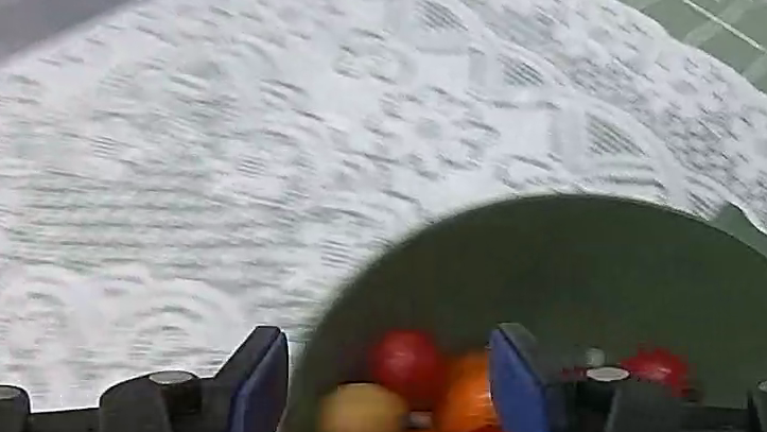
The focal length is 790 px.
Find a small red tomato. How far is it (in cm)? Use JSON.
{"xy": [403, 358], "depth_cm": 26.2}
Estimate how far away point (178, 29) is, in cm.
49.9
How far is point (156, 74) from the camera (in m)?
0.467
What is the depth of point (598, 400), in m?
0.103
